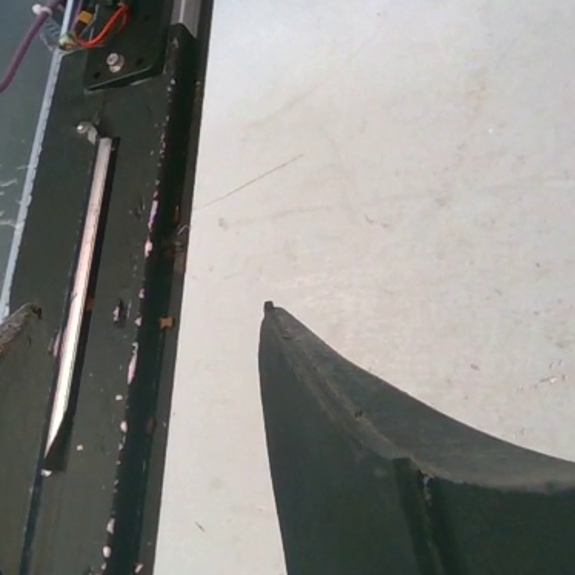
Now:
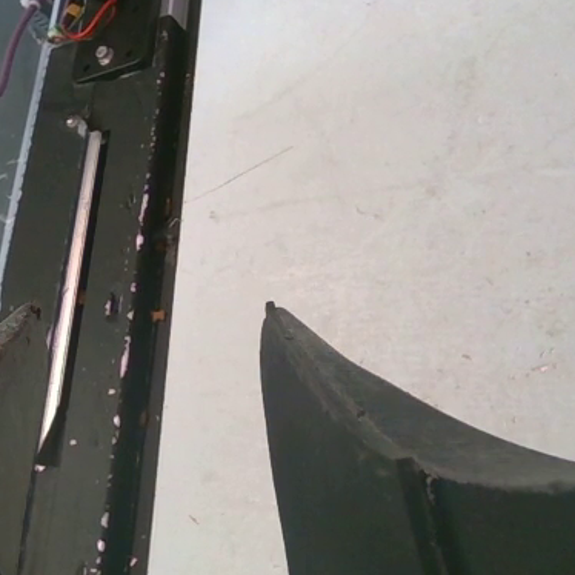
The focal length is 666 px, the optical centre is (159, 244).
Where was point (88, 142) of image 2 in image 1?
[98, 148]
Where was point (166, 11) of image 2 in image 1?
[177, 19]
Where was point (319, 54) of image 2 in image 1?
[329, 63]
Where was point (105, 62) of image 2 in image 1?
[116, 69]
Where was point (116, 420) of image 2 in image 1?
[122, 426]
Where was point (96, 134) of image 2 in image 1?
[106, 141]
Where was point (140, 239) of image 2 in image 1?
[149, 245]
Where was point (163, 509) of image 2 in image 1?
[169, 516]
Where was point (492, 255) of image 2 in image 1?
[502, 266]
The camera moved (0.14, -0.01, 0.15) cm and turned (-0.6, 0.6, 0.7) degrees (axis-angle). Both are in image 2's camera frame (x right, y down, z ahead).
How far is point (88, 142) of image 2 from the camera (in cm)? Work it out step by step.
Match in image 1: (98, 148)
Lens distortion: small
Corrected for the turn = (98, 148) rotated by (0.6, -0.6, -0.7) degrees = (90, 142)
Parallax in x = 90 − 88 = 2 px, too small to triangulate
Depth by eye ≈ 48.0 cm
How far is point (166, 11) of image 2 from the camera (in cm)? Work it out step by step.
Match in image 1: (177, 19)
Lens distortion: small
Corrected for the turn = (177, 19) rotated by (0.6, -0.6, -0.7) degrees = (167, 11)
Parallax in x = 167 − 166 = 1 px, too small to triangulate
Depth by eye ≈ 47.8 cm
